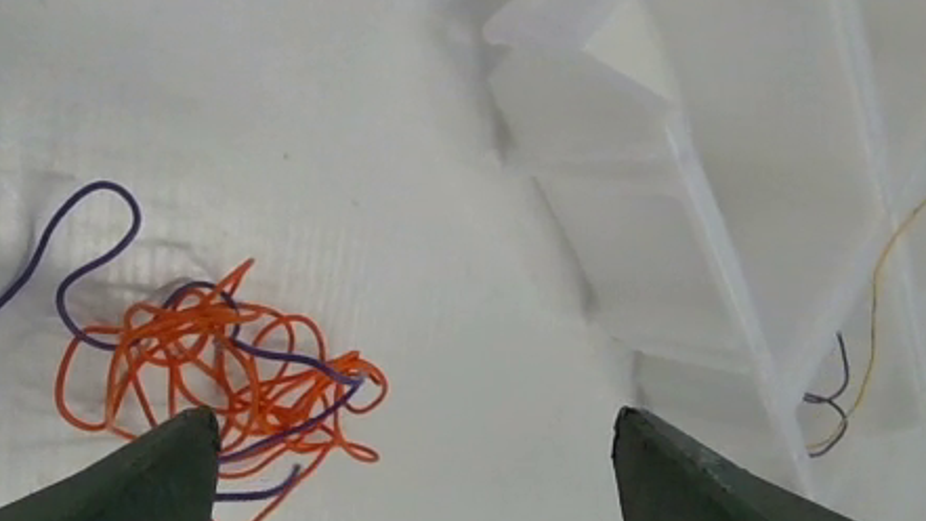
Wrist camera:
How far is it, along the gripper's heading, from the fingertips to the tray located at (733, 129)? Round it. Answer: About 23 centimeters, forward only.
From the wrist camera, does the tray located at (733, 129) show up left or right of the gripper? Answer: Easy: right.
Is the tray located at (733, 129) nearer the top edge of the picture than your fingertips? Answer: Yes.
